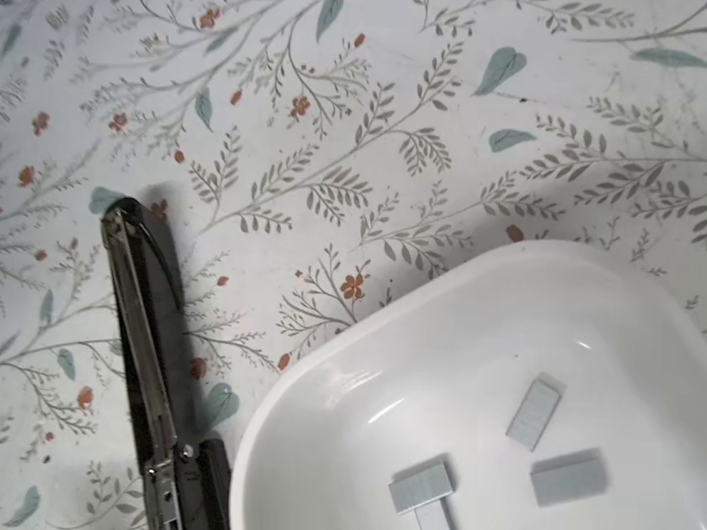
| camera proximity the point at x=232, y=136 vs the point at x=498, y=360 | The point at x=498, y=360 |
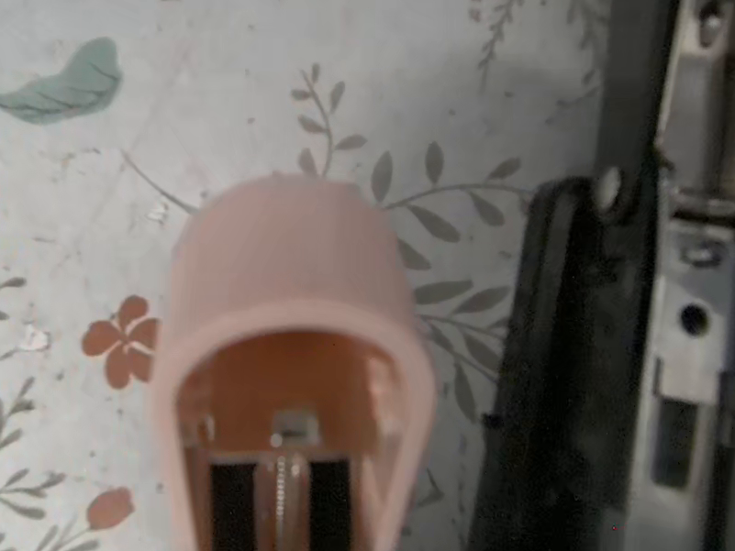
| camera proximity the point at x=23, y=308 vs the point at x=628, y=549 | The point at x=628, y=549 |
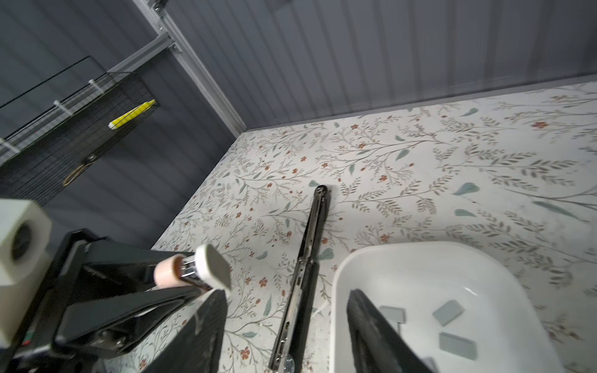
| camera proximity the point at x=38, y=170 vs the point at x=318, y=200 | The point at x=318, y=200 |
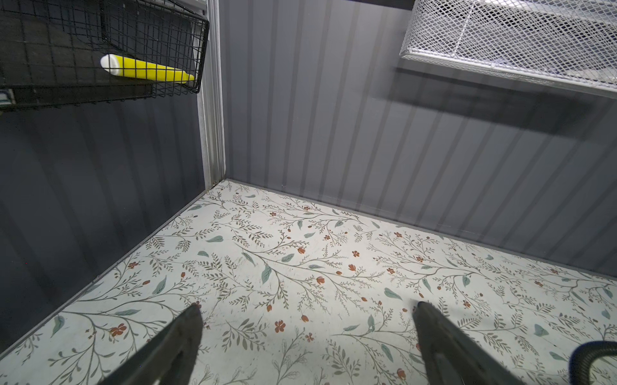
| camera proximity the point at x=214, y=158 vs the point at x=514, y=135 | The point at x=514, y=135 |
